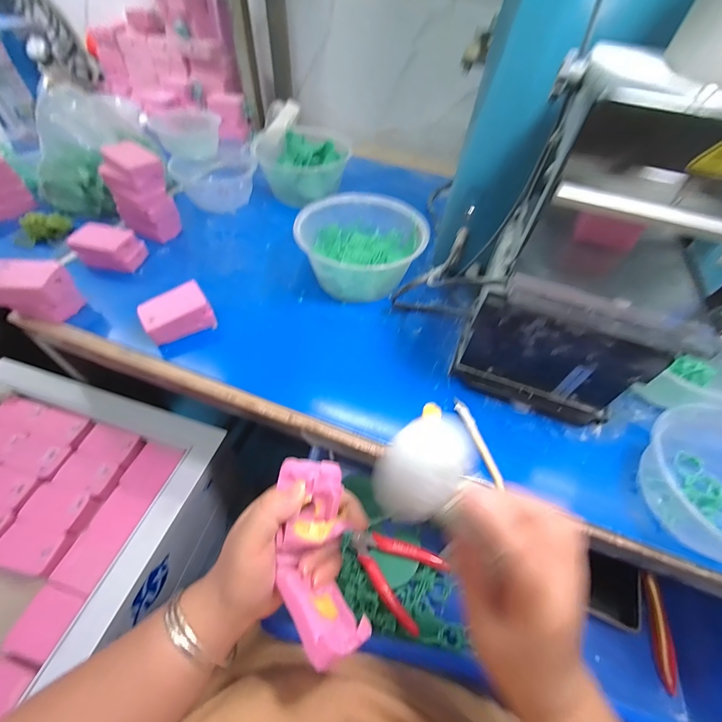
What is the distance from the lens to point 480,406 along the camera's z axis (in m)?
0.36

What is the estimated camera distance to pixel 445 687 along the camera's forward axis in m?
0.30

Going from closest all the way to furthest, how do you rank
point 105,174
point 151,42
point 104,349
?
point 104,349, point 105,174, point 151,42

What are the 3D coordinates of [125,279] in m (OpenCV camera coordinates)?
(-0.325, -0.112, 0.470)

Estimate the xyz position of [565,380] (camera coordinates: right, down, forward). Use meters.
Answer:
(0.203, 0.019, 0.338)

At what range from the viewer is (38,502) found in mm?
436

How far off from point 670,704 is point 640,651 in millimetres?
41

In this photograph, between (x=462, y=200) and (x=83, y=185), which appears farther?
(x=83, y=185)

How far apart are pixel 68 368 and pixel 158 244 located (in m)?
0.23

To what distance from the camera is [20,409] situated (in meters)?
0.51

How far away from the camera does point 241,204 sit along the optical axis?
58.9 cm

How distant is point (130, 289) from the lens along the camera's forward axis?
470 mm

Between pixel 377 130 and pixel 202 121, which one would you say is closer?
pixel 202 121

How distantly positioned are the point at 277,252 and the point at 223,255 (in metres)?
0.08

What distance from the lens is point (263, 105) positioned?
78.6 cm

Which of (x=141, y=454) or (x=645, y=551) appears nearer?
(x=645, y=551)

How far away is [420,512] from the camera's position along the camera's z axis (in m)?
0.21

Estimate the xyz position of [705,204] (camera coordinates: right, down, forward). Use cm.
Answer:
(21.6, -9.8, 21.4)

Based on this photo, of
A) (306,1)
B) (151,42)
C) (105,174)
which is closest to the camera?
(105,174)

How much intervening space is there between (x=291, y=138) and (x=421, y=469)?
0.60m

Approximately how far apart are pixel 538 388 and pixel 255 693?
1.150 ft

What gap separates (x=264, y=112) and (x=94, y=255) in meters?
0.54

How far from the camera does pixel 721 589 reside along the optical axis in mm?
290
